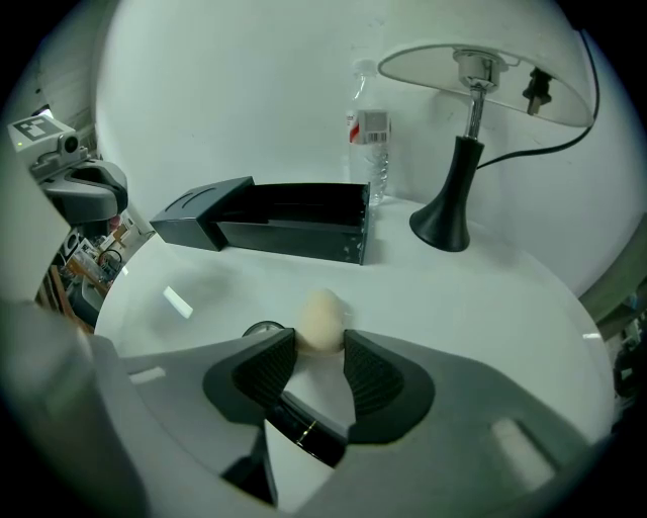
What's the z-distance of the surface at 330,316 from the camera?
12.2 cm
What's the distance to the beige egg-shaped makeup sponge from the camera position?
11.9 cm
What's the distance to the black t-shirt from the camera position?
no black t-shirt in this image
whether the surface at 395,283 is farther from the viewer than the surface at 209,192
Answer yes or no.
no
